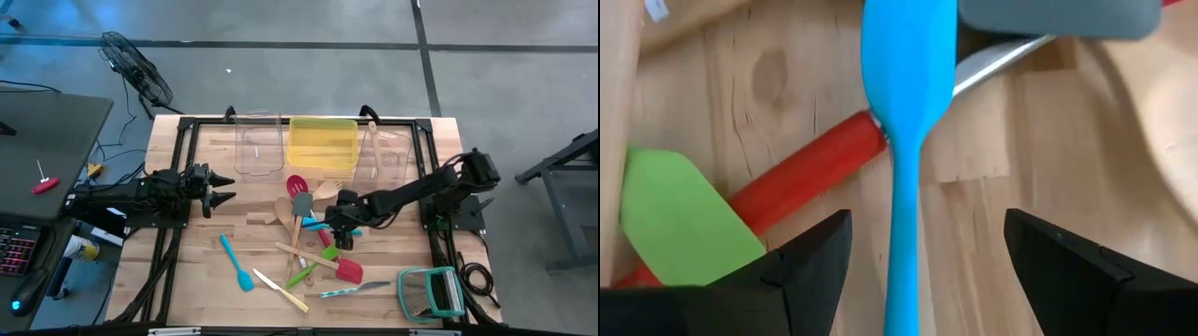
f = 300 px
Distance from the fingertips to the blue spatula at (906, 112): two inches.
